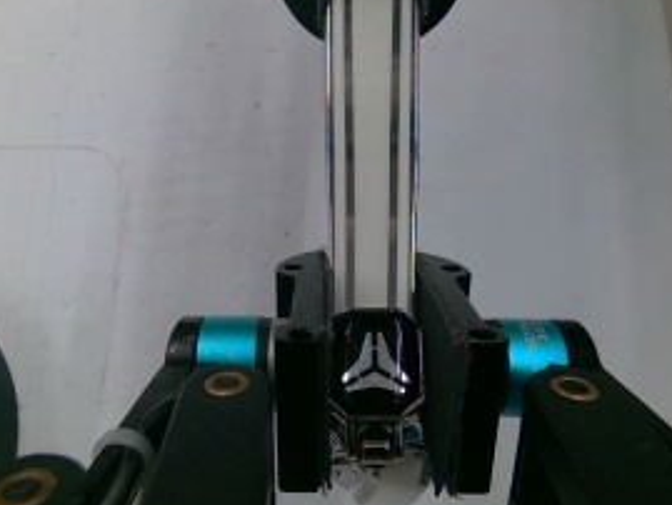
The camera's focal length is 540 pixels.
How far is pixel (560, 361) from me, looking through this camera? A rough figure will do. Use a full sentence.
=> From the viewpoint of this photo, pixel (560, 361) is 3 in away.
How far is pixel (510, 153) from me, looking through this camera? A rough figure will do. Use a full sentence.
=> From the viewpoint of this photo, pixel (510, 153) is 10 in away.
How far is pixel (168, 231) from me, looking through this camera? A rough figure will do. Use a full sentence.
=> From the viewpoint of this photo, pixel (168, 231) is 10 in away.
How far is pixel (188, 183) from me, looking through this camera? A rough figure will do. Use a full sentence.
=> From the viewpoint of this photo, pixel (188, 183) is 10 in away.
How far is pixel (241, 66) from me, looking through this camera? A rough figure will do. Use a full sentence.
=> From the viewpoint of this photo, pixel (241, 66) is 11 in away.
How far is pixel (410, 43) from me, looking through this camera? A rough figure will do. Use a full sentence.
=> From the viewpoint of this photo, pixel (410, 43) is 4 in away.
